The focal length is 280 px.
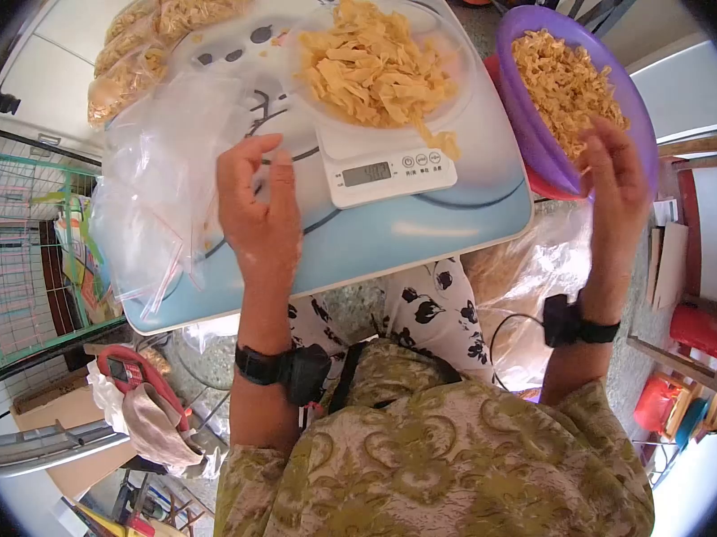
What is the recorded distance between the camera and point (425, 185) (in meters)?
0.27

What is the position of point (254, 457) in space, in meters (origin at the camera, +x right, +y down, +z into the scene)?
(-0.108, 0.197, 0.223)

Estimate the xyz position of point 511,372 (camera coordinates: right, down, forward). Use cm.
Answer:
(30.2, 20.6, 46.0)

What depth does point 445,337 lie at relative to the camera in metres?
0.36

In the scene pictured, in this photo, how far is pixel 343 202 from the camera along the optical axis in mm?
267

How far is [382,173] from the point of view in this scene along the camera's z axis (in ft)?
0.89

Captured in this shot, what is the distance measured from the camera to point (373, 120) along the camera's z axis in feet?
0.67

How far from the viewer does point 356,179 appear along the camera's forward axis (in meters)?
0.27

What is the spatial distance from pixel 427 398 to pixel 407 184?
0.22 meters

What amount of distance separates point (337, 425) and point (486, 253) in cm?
36.9

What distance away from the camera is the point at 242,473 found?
20.4cm

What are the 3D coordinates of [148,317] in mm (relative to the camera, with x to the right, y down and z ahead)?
(-296, 69, 303)

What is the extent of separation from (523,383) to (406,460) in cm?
39.2

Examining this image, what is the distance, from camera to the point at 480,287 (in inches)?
18.13

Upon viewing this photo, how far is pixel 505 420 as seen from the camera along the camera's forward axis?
0.20m
